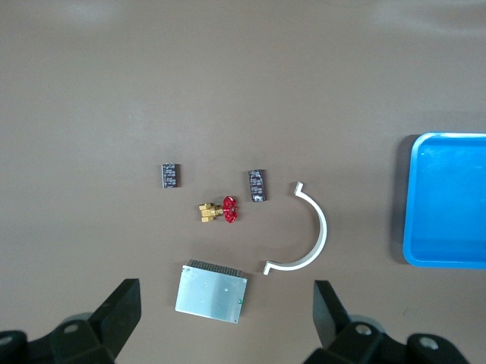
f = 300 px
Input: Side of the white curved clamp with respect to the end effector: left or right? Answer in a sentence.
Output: With respect to the fingers, the white curved clamp is located on the right.
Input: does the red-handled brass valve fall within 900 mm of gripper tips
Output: yes
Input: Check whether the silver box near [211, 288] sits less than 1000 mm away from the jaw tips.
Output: yes
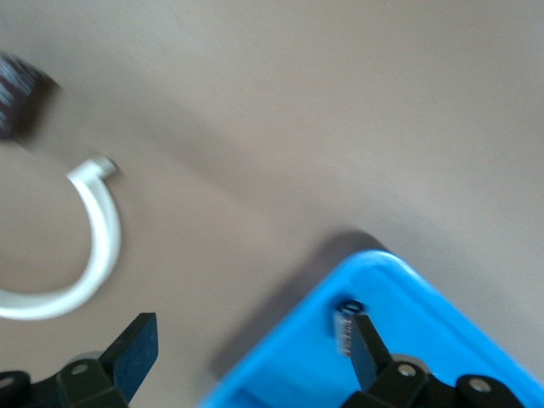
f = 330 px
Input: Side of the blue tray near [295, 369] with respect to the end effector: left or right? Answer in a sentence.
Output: With respect to the fingers, the blue tray is located on the right.
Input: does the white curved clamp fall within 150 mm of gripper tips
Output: no
